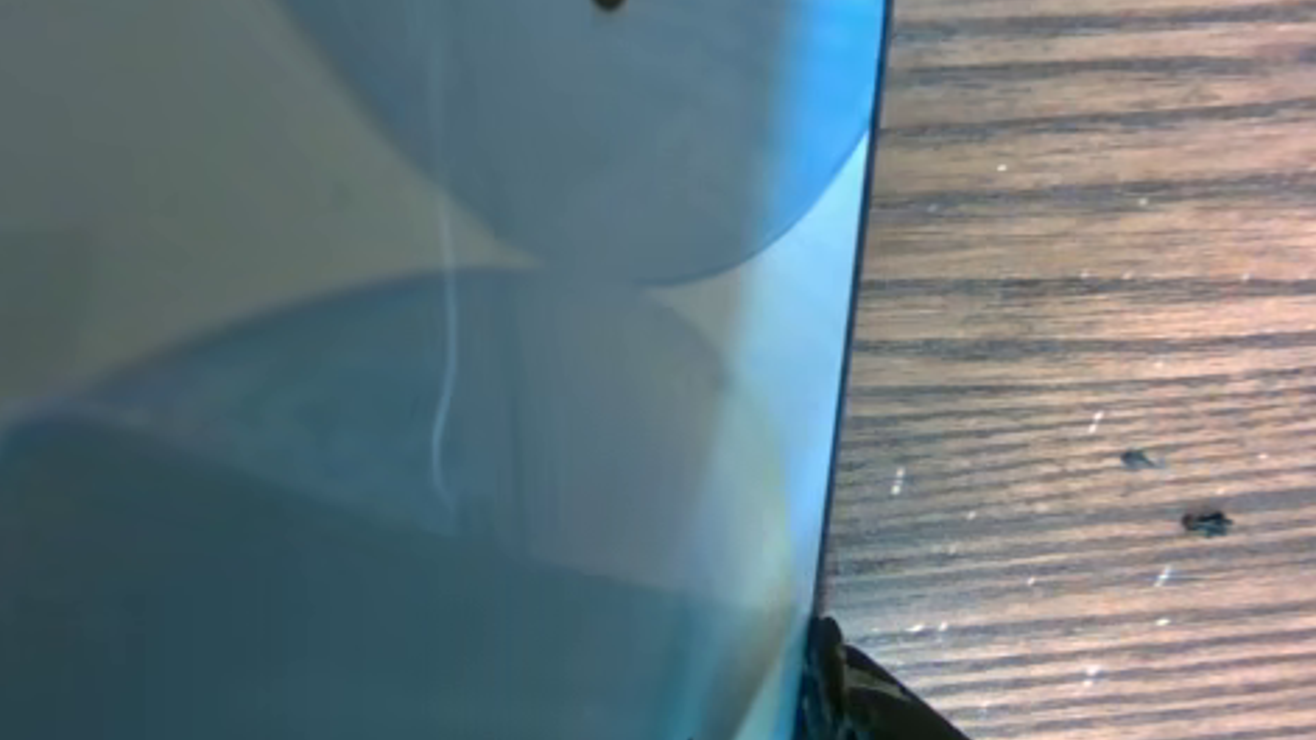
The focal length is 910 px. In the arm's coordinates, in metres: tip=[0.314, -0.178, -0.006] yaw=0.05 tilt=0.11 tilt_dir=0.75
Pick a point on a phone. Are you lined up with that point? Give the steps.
Phone: at (278, 266)
Spot straight below the gripper: (577, 685)
Offset right in the image: about -0.025 m
Offset up in the image: about 0.045 m
Image right, in the arm's axes = (cos(yaw), sin(yaw)) = (cos(0.05), sin(0.05)) = (0.999, 0.050)
Image up, in the arm's axes = (-sin(yaw), cos(yaw)) = (-0.050, 0.999)
Move = offset right * image right + offset up * image up = -0.025 * (0.999, 0.050) + 0.045 * (-0.050, 0.999) = (-0.027, 0.044) m
Goal = tip + move = (0.314, -0.178) + (-0.027, 0.044) = (0.287, -0.134) m
Distance to move = sqrt((-0.027)^2 + 0.044^2) = 0.052 m
Lined up (within 0.02 m)? 0.052 >= 0.02, so no
